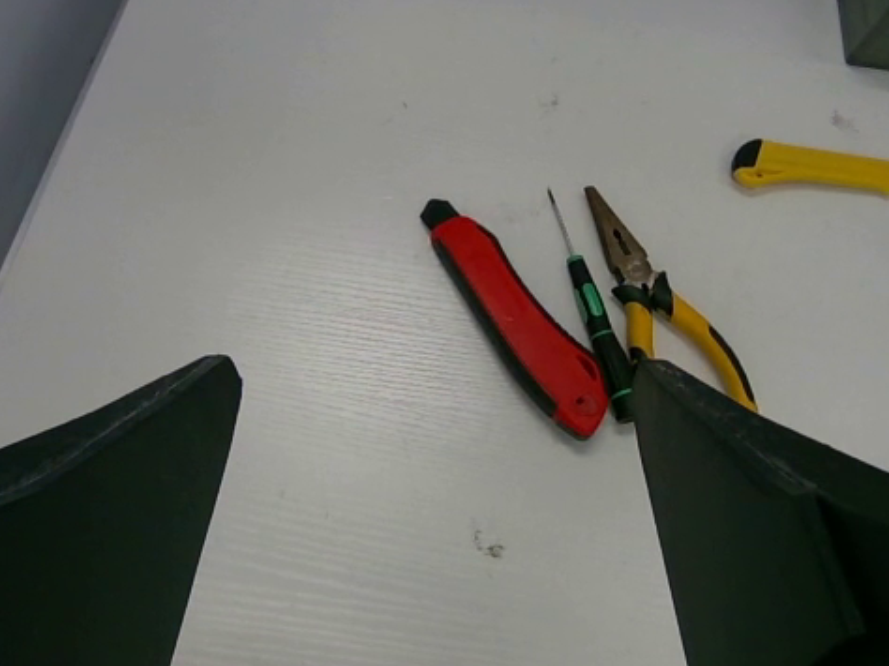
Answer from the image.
If the yellow utility knife seen at (766,164) is going to bump into the screwdriver seen at (616,370) by moving sideways, it has to move which way in the picture, right or left?
=> left
If one sentence says the screwdriver seen at (616,370) is not left of centre and another says the screwdriver seen at (616,370) is not right of centre, which sentence is correct, the second or the first?
=> the first
Does a band rising from the image's bottom edge touch the screwdriver seen at (616,370) before it touches the yellow utility knife seen at (766,164)?
=> yes
